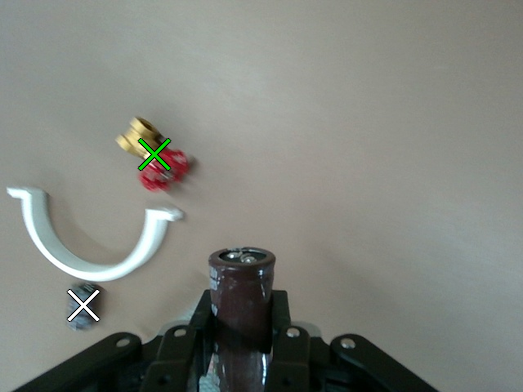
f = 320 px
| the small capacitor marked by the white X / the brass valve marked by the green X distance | 198 mm |
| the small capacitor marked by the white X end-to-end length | 54 mm |
